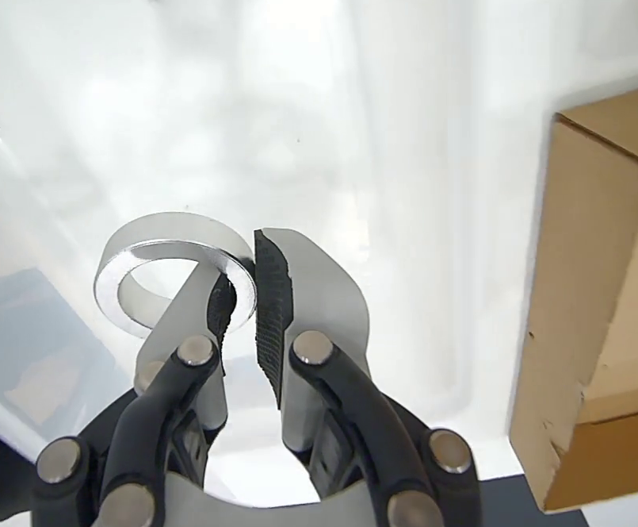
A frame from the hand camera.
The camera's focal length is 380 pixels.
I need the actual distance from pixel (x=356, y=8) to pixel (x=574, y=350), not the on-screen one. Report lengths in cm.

Straight line: 20.7 centimeters.

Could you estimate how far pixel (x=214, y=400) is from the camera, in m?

It's roughly 0.088 meters from the lens.

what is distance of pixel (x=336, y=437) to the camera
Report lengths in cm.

8.1 centimeters.

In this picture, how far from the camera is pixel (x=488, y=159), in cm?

Looks like 19.6 centimeters.

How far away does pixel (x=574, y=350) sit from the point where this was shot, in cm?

Approximately 21.9 centimeters.

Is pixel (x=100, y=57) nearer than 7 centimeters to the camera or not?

No

